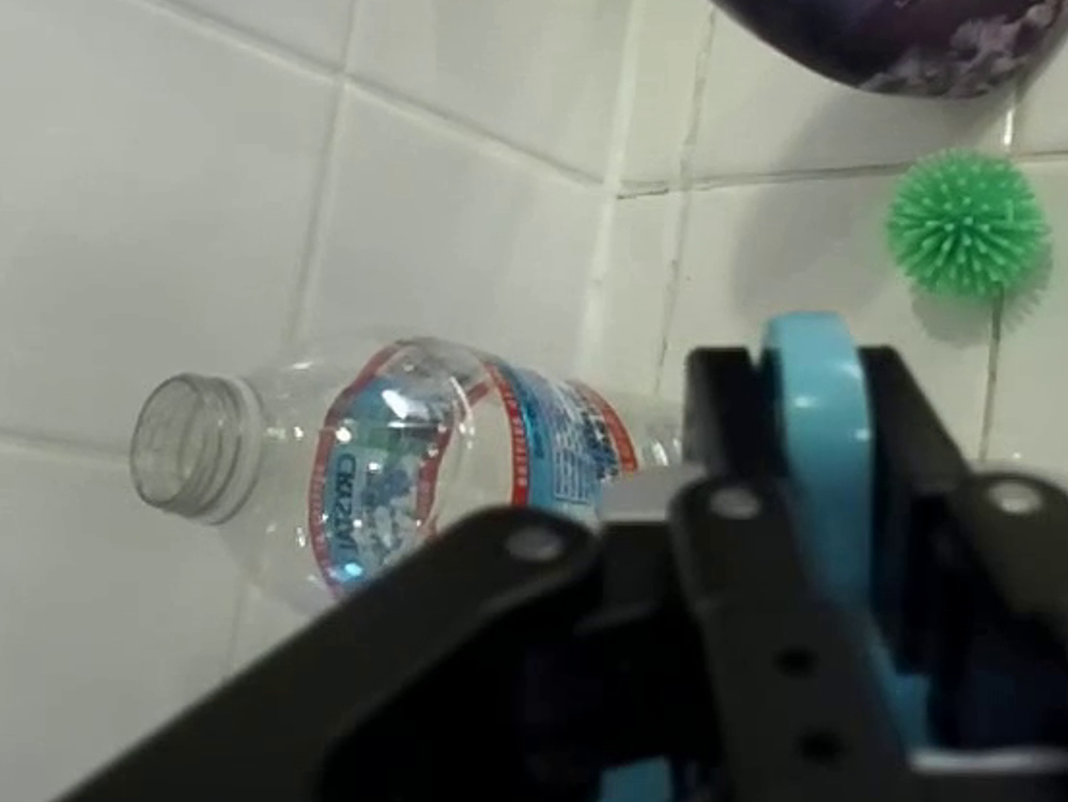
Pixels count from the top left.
Does the width of the green spiky ball @ (966, 230) fall short of 90 mm? Yes or no?
Yes.
Which way, right or left, should the green spiky ball @ (966, 230) be shifted to be centred horizontally in the image?
Left.
